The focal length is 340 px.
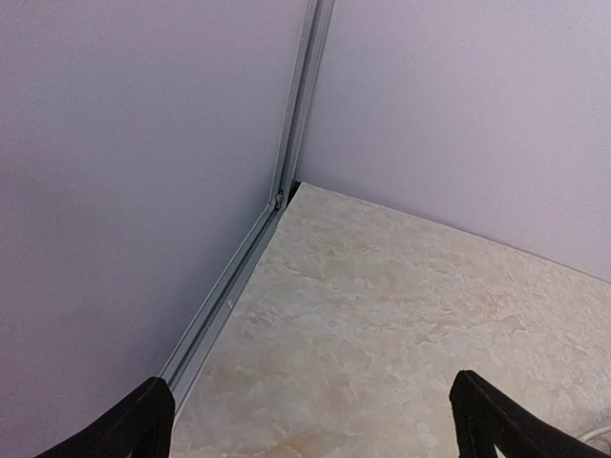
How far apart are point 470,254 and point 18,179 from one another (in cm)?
52.6

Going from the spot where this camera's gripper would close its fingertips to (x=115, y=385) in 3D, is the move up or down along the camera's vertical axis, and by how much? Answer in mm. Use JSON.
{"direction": "down", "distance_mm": 58}

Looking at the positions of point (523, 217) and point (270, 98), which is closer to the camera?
point (270, 98)

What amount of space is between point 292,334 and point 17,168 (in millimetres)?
264

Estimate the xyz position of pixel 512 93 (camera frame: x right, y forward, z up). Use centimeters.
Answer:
(29.8, 39.9, 19.6)

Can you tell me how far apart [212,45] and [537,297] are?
0.519 metres

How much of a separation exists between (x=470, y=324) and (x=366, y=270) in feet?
0.471

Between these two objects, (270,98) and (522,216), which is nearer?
(270,98)

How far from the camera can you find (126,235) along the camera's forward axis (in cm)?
17.9

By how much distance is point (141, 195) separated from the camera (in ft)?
0.606

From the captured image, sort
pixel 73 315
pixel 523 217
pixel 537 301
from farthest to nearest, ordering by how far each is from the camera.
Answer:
pixel 523 217 > pixel 537 301 > pixel 73 315

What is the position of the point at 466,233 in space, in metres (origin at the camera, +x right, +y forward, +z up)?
(0.268, 0.524, -0.006)

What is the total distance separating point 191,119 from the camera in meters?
0.215

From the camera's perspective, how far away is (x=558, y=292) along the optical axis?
43.7 centimetres

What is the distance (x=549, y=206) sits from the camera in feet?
1.533

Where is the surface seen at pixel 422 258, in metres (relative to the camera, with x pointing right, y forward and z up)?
(0.159, 0.443, -0.039)

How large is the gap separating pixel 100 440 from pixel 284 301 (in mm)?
284

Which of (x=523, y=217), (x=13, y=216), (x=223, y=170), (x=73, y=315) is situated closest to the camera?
(x=13, y=216)

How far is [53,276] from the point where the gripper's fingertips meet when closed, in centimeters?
12.4

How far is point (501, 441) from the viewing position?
0.062 metres

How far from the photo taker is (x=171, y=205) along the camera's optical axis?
0.226 metres

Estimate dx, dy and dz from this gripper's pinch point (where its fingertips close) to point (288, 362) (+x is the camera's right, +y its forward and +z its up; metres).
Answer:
(-0.017, 0.187, -0.066)

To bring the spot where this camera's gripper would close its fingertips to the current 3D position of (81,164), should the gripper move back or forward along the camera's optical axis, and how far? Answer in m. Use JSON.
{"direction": "forward", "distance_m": 0.032}

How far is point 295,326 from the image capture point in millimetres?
314

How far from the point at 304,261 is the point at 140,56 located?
11.52 inches

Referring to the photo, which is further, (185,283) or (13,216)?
(185,283)

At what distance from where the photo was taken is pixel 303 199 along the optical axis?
501 millimetres
